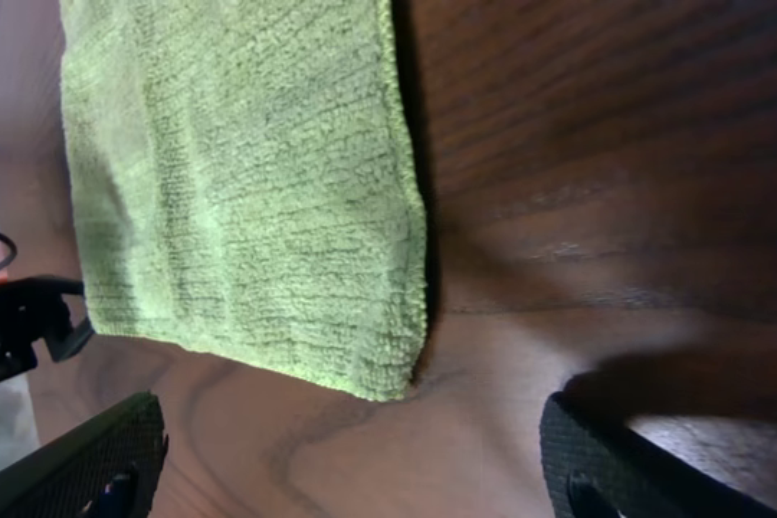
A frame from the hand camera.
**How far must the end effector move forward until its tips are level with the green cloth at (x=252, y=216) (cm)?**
Close to 7.9 centimetres.

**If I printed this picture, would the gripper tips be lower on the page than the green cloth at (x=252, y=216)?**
Yes.

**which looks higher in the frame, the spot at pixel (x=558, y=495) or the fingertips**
The fingertips are higher in the frame.

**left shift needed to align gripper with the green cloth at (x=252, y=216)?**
Yes.

